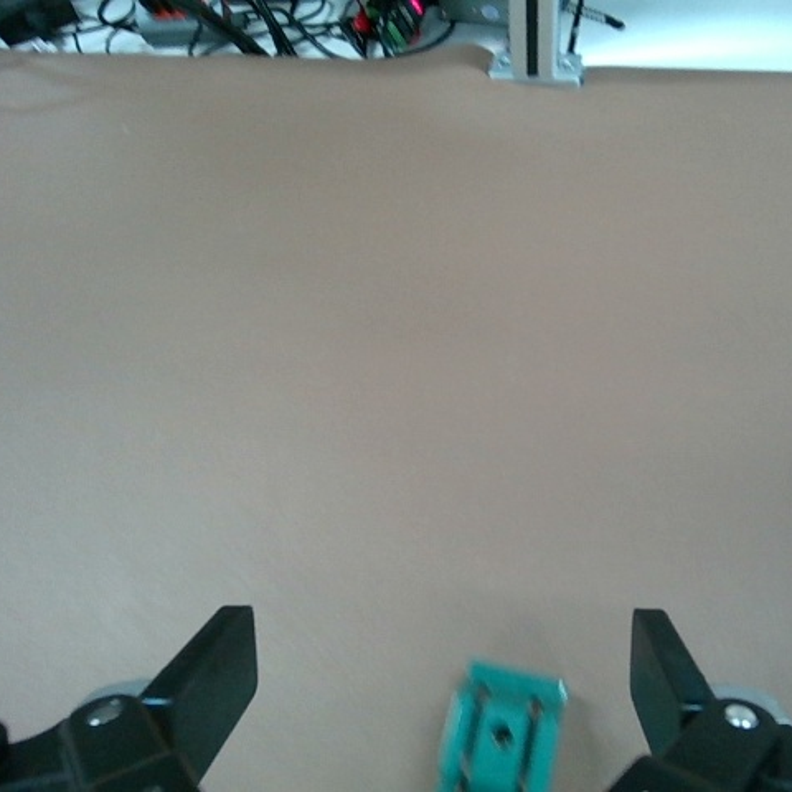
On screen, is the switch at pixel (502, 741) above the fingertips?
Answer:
No.
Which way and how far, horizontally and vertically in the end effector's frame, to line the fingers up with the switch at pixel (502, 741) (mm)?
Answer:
It's 17 millimetres right and 74 millimetres down.
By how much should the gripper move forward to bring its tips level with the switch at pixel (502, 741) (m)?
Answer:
It's 0.073 metres.
